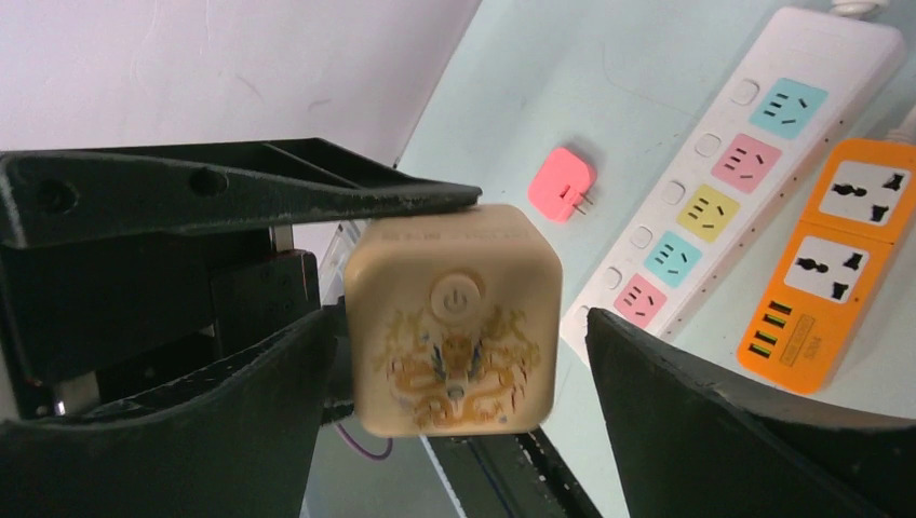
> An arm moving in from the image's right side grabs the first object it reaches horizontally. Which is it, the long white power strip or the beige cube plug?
The long white power strip
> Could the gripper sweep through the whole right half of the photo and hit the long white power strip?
Yes
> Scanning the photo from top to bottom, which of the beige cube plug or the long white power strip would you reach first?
The long white power strip
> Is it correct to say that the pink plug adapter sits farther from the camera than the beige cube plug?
Yes
